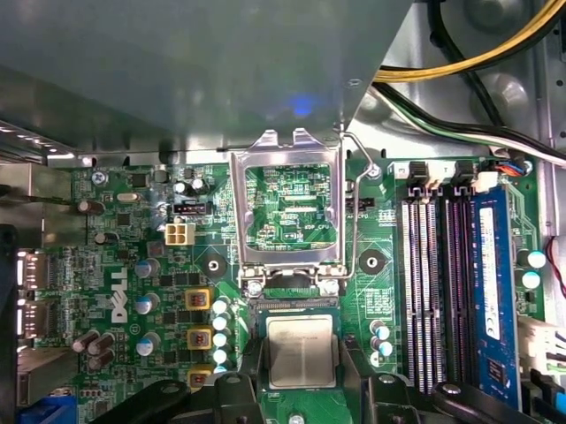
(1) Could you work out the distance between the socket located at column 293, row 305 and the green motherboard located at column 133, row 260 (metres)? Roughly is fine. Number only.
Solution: 0.08
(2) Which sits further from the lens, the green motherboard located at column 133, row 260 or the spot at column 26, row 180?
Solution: green motherboard located at column 133, row 260
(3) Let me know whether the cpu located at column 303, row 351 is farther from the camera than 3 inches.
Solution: Yes
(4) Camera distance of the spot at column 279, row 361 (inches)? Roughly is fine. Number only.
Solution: 6
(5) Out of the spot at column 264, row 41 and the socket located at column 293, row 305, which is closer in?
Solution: spot at column 264, row 41
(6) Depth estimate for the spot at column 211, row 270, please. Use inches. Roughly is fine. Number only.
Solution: 7
